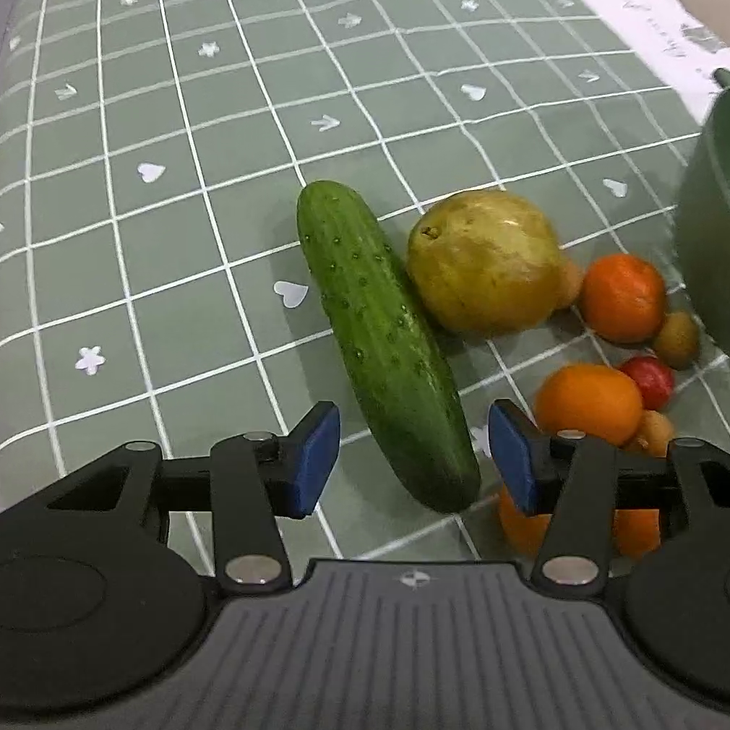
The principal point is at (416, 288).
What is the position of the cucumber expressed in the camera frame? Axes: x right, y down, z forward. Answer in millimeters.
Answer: (-5, 33, 194)
